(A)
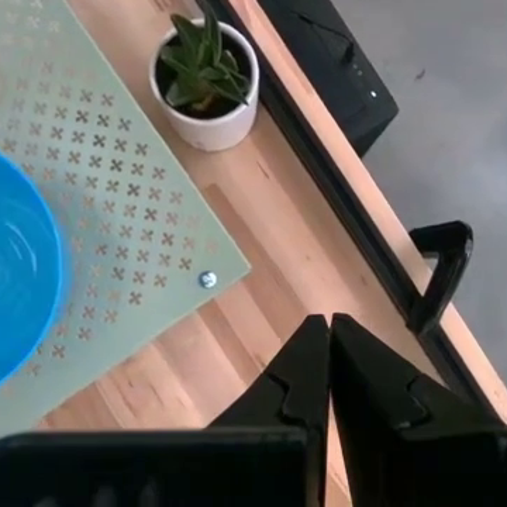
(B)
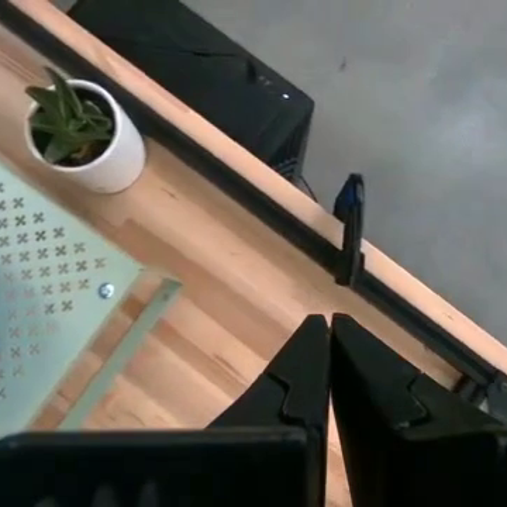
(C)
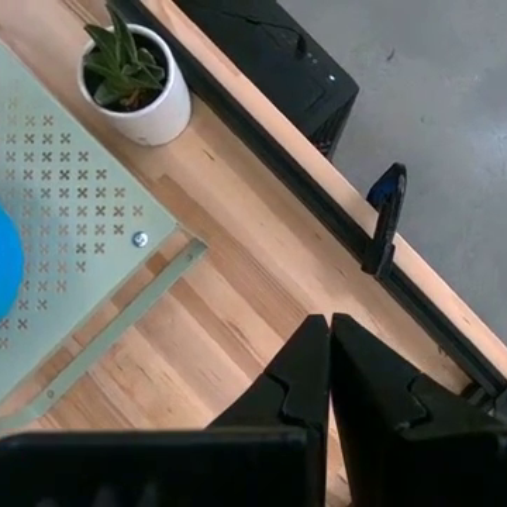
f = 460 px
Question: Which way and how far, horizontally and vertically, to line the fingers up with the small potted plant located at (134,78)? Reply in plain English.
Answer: Move the gripper 5.1 inches to the left and 2.4 inches up.

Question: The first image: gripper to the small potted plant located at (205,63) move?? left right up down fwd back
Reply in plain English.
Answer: Looks like 2.7 inches to the left, 2.7 inches up and 9.4 inches forward.

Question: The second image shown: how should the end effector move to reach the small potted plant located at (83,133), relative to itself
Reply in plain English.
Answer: To get to the small potted plant located at (83,133): 6.7 inches to the left, 0.8 inches up and 10.4 inches forward.

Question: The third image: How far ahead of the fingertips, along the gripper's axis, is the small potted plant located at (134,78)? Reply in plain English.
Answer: Approximately 10.9 inches.

